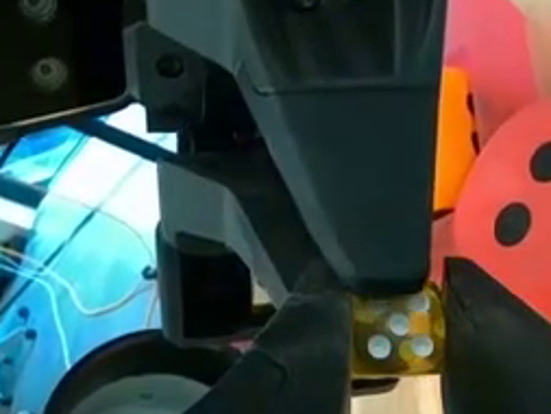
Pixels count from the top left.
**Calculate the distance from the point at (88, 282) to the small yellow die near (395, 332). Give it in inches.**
134.8 inches

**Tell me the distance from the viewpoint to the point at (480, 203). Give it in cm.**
31.0 centimeters

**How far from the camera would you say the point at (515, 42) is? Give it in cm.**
44.4 centimeters

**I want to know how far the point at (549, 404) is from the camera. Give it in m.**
0.064 meters

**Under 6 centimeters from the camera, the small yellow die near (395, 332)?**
no

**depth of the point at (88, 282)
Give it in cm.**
339.2 centimeters

